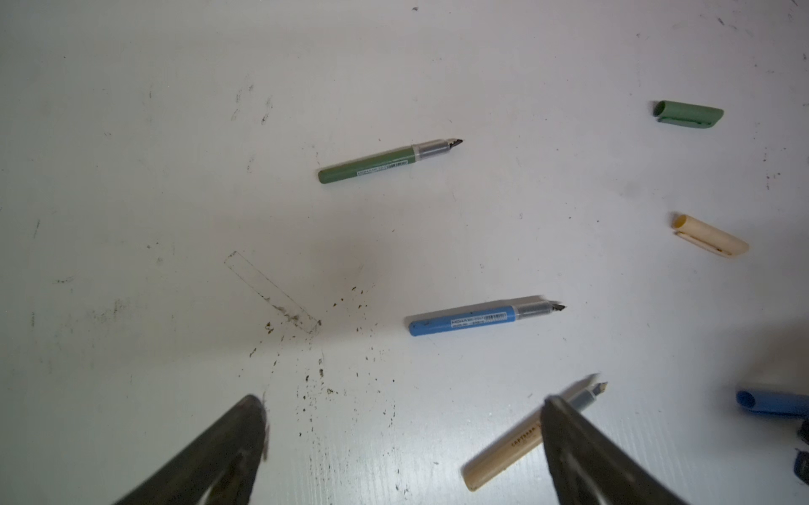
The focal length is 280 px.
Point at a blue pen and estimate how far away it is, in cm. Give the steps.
Location: (510, 312)
Edges: (409, 328), (563, 305)
Size in the image = √((563 - 409)² + (328 - 305)²) = 156 px
True size ≈ 12.2 cm
Distance from the camera = focal length · true size / size in the image = 280 · 12.2 / 156 = 21.9 cm
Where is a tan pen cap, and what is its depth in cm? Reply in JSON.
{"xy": [700, 234], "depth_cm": 23.7}
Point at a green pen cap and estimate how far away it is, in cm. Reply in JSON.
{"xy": [675, 112], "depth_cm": 25.6}
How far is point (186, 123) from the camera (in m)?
0.234
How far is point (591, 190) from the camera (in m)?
0.246
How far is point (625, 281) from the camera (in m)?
0.233
